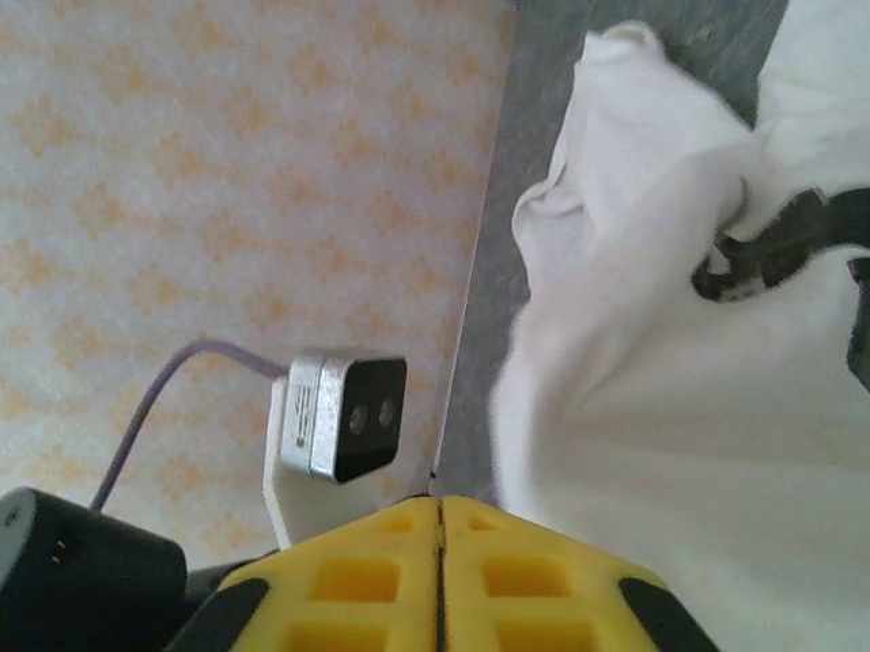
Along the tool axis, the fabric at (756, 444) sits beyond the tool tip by 109 mm.
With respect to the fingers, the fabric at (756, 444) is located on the right.
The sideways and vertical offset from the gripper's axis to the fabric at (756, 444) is 133 mm right and 72 mm down.
